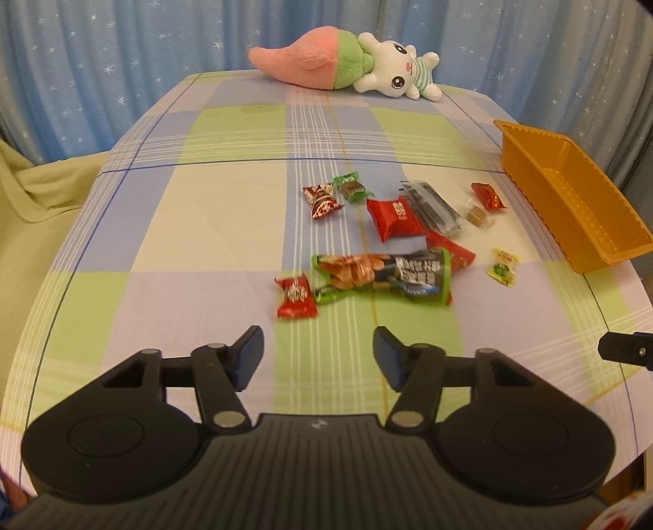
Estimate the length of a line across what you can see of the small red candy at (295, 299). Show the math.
Actual size ≈ 3.3 cm
Edges: (294, 277), (297, 319)
Size in the image = sqrt((297 - 294)^2 + (319 - 277)^2) = 42 px
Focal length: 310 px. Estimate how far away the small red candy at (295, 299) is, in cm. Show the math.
Distance = focal length * actual size / size in the image = 310 * 3.3 / 42 = 24.4 cm
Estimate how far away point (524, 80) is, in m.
0.703
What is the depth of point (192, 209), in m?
0.310
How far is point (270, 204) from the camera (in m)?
0.320
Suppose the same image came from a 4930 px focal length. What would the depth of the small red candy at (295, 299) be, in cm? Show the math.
Distance = focal length * actual size / size in the image = 4930 * 3.3 / 42 = 387.4 cm
